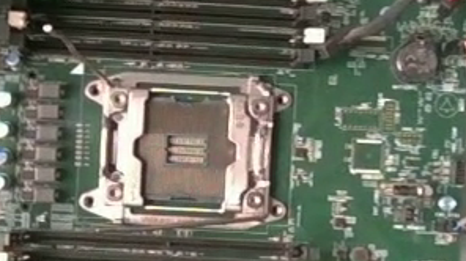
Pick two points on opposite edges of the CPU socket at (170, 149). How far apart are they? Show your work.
Physical span ≈ 8.4 cm
Edges: (102, 147), (270, 154)
Apparent span = sqrt((270 - 102)^2 + (154 - 147)^2) = 168 px
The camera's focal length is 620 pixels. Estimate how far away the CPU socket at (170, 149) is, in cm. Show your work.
Distance = focal length * physical span / apparent span = 620 * 8.4 / 168 = 31.0 cm
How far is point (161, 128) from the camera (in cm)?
31.1
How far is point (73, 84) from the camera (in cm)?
31.3
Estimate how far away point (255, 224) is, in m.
0.314
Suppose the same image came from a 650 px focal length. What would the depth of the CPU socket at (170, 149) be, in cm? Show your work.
Distance = focal length * physical span / apparent span = 650 * 8.4 / 168 = 32.5 cm
